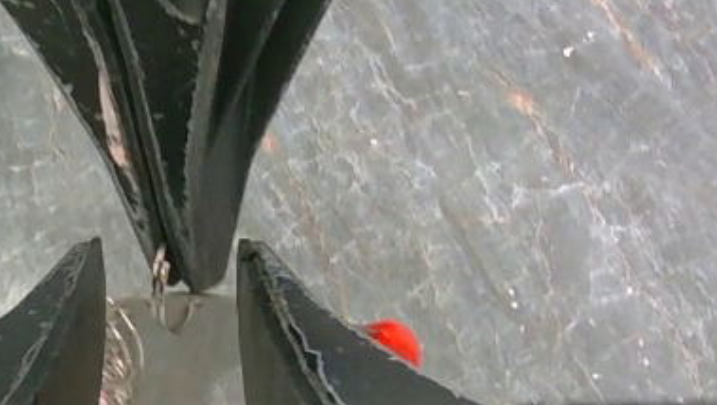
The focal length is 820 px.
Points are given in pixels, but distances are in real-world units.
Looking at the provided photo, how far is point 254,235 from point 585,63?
0.847 ft

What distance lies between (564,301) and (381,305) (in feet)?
0.352

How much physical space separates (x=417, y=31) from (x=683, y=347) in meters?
0.240

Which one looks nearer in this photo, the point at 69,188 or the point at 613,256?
the point at 69,188

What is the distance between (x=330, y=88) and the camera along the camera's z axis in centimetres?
51.0

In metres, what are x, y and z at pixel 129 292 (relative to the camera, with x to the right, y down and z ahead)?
(-0.122, 0.048, 0.426)

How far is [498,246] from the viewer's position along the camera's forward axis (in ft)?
1.642

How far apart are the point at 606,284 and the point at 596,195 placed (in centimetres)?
5.6

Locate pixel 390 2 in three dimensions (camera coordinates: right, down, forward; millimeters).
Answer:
(19, -132, 550)

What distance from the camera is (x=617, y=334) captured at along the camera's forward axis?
19.72 inches

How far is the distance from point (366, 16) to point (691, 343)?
26.9cm

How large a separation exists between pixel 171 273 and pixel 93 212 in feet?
0.953

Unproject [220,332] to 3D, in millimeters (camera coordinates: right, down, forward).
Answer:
(-29, 27, 171)

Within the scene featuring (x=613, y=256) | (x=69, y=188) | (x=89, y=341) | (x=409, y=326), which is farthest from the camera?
(x=613, y=256)

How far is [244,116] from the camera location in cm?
16.8

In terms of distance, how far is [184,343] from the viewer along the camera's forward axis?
16.9 centimetres

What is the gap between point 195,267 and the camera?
0.163 metres

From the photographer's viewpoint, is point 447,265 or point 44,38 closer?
point 44,38

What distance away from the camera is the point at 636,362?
1.631ft

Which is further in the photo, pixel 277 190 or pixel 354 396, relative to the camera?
pixel 277 190

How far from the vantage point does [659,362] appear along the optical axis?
501 millimetres

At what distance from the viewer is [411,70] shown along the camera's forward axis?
20.96 inches

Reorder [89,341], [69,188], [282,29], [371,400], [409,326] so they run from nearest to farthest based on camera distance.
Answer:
[371,400] < [89,341] < [282,29] < [69,188] < [409,326]
